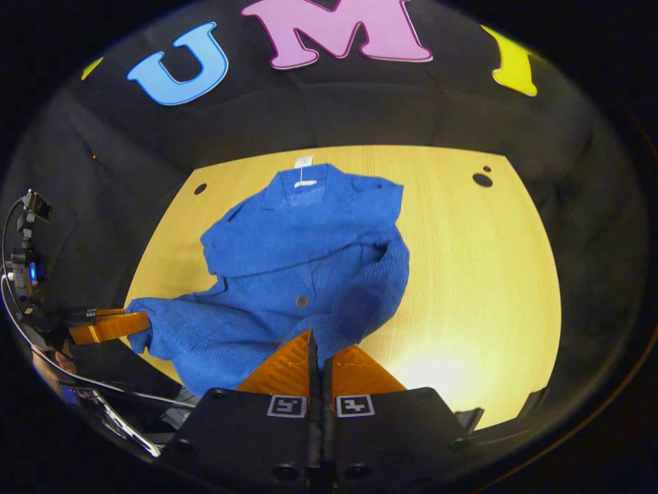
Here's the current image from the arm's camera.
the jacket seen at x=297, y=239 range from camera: 391 mm.
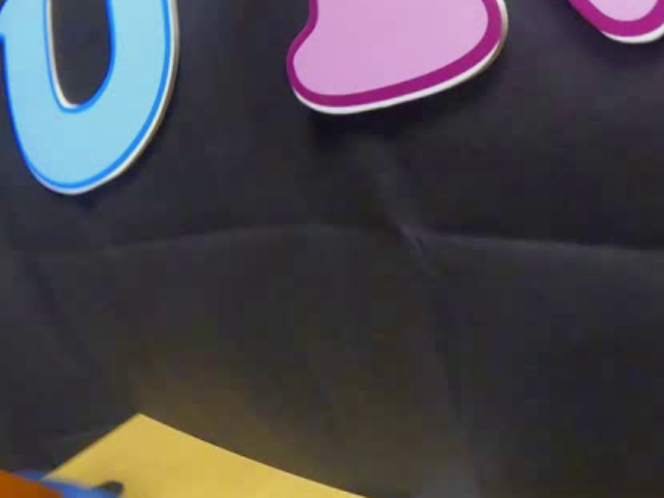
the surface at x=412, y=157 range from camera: 280 mm.
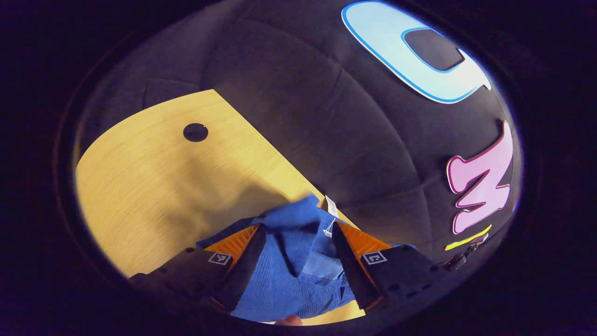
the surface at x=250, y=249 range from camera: 99 mm.
